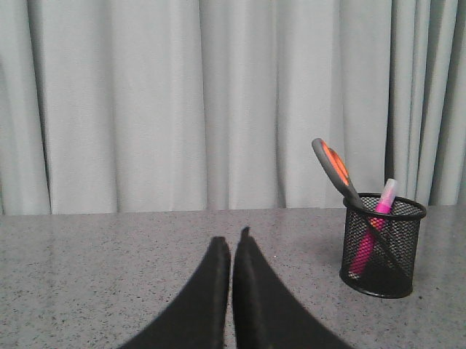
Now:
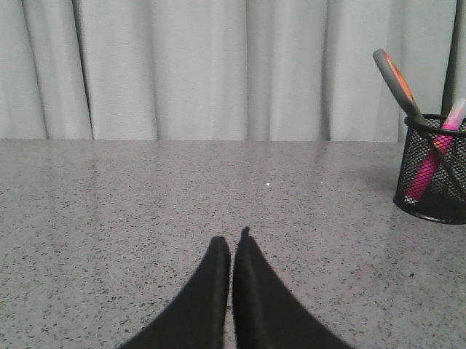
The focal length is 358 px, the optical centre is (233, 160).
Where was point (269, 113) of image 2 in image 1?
[227, 183]
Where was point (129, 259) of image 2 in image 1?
out of view
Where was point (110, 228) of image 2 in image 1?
[62, 321]
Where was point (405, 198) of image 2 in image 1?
[349, 274]
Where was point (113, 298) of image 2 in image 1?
out of view
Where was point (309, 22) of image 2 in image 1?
[260, 102]
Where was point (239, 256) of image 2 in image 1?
on the gripper
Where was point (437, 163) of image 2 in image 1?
[375, 240]
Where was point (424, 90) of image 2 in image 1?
[368, 159]
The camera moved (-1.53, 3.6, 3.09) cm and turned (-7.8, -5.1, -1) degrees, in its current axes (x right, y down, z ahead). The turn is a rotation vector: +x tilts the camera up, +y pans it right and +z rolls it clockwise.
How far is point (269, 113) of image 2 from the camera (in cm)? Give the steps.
In image 1: (227, 183)
Lens distortion: small
Without the rotation = (227, 183) rotated by (7.8, 5.1, 1) degrees = (259, 134)
Parallax in y = 134 - 113 = 21 px
Pixels from centre = 134 - 160 = -26 px
Depth = (focal length * move down - pixels from centre * move ahead) / parallax = (358 * 3.6 - (-26) * 3.09) / 21 = (1288.8 - (-80.34)) / 21 = 1369.14 / 21 = 65.2 cm
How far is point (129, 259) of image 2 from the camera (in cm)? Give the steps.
In image 1: out of view, so can't triangulate
Estimated depth ~ 29.2 cm
